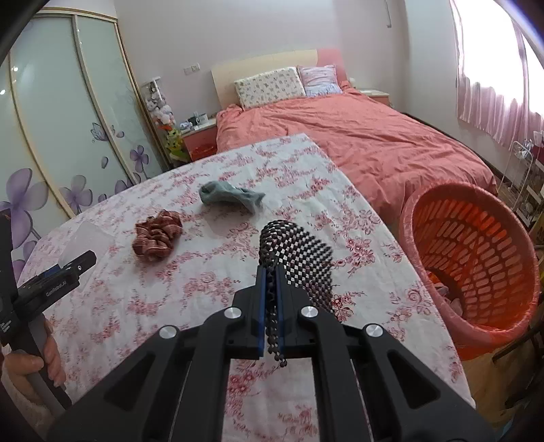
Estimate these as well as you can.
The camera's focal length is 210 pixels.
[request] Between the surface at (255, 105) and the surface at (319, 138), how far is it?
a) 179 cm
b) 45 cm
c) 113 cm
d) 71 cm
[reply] c
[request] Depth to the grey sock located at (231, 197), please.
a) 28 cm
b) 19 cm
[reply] a
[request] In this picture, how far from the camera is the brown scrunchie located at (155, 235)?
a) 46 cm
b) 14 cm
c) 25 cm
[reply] c
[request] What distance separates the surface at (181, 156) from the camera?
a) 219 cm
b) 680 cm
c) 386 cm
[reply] a
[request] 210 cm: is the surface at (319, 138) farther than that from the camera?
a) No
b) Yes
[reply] a
